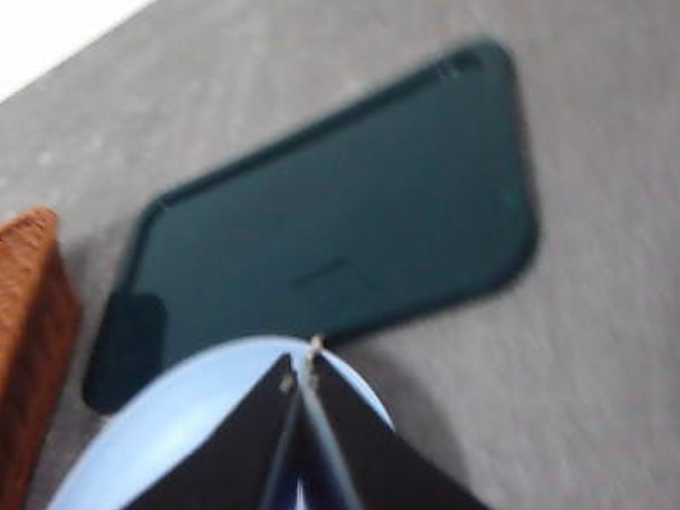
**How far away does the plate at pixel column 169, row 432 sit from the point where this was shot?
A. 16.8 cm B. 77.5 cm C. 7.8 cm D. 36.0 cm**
D.

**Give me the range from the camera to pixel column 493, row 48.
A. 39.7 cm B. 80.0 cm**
A.

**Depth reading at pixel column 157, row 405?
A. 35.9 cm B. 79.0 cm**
A.

